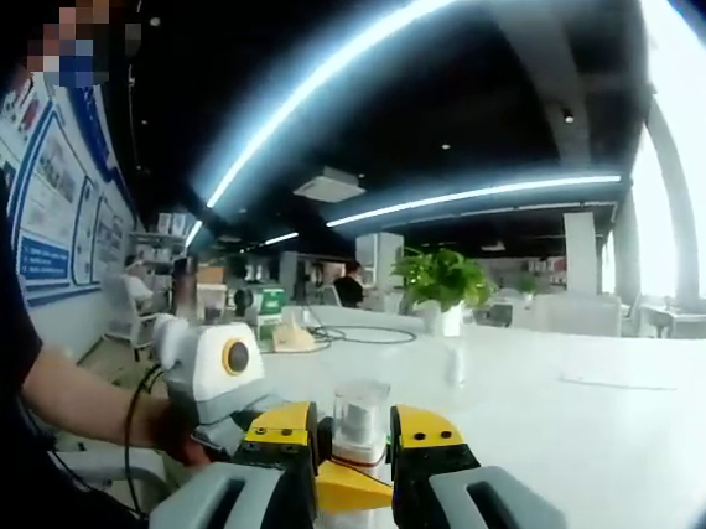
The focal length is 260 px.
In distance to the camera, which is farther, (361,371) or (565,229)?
(565,229)

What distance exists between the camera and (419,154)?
3.116m

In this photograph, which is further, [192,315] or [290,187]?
[290,187]

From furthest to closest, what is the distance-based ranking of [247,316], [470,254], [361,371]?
[470,254], [247,316], [361,371]

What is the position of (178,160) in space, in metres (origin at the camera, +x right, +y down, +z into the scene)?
(-2.624, -1.612, 3.115)

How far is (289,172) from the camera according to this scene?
12.371 feet

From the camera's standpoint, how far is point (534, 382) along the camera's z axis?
38.5 centimetres

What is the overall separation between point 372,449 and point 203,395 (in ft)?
0.361

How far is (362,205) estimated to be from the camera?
468.7 cm

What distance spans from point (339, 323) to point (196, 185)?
4115mm

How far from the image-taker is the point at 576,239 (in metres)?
3.587

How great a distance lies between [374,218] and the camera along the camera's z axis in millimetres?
5270

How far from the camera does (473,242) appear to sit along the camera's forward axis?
16.597 feet

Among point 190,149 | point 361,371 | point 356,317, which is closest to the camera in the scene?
point 361,371

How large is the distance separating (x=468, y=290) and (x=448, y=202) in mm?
3864

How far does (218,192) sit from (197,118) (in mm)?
1836

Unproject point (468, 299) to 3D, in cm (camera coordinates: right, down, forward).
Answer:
(39.6, 11.5, 83.5)

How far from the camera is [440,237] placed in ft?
17.408

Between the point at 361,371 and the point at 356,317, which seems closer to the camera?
the point at 361,371

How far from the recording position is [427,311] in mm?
919

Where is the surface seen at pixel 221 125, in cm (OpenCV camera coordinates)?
(-158.3, -168.5, 255.5)

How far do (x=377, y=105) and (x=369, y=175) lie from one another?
4.617ft

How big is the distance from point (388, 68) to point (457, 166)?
1799mm
